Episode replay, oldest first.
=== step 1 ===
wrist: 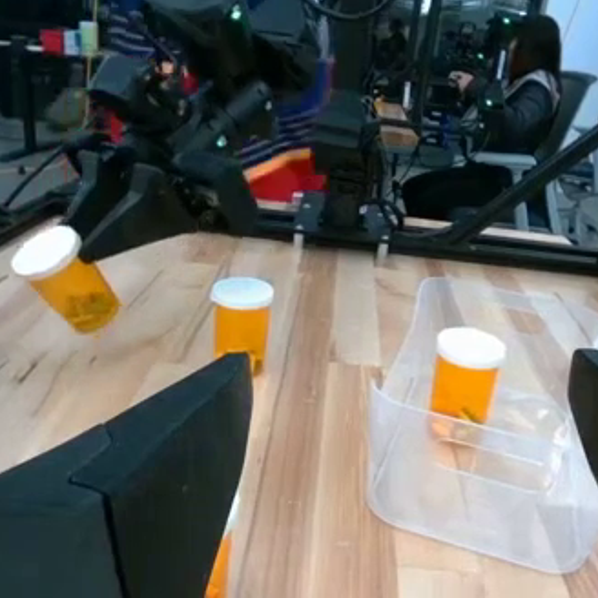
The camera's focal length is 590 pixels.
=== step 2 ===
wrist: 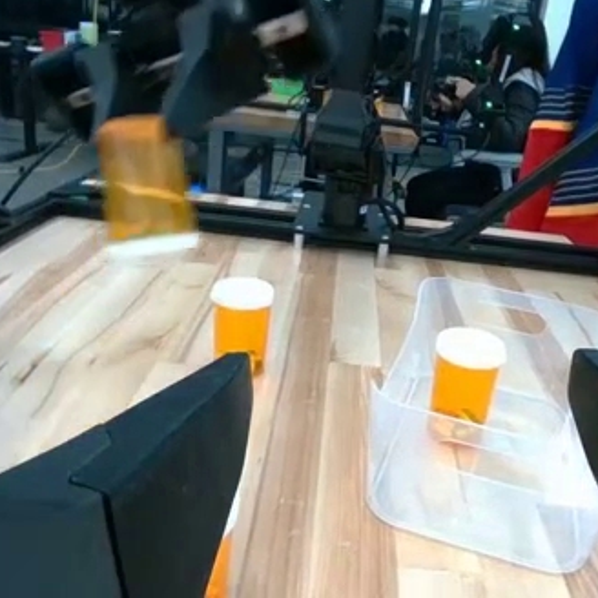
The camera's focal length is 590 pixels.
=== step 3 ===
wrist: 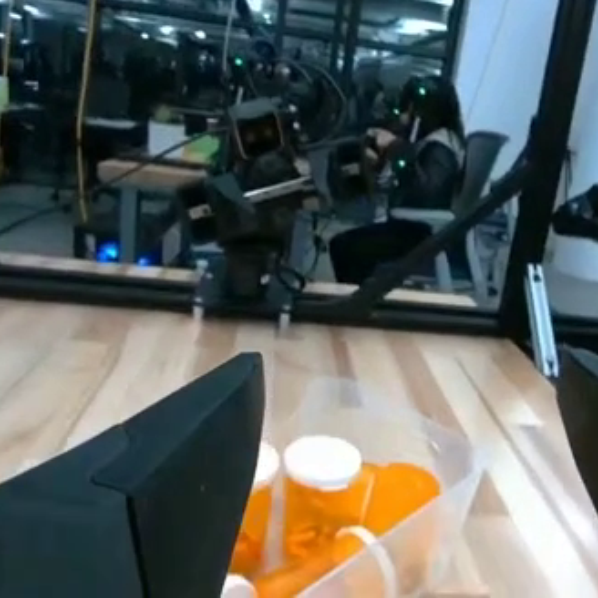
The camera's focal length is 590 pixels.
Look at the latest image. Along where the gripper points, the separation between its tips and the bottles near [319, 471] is 19.1 cm.
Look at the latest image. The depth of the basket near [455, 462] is 38.2 cm.
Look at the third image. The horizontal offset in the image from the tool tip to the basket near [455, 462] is 4.8 cm right.
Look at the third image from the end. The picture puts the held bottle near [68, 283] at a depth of 39.6 cm.
